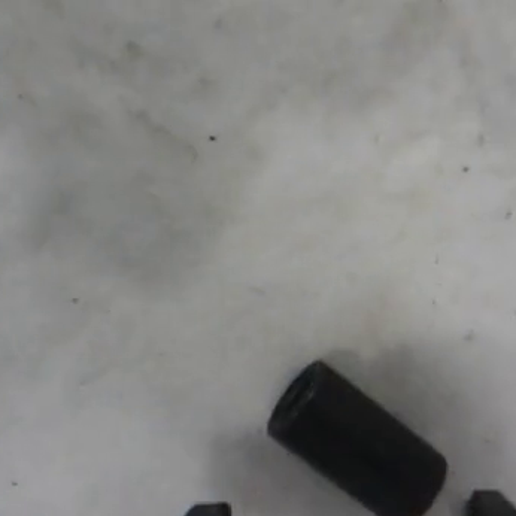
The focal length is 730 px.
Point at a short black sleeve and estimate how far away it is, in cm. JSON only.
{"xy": [358, 443], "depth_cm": 15.1}
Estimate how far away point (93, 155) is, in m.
0.14
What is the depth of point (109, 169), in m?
0.15
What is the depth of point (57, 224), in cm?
14.9
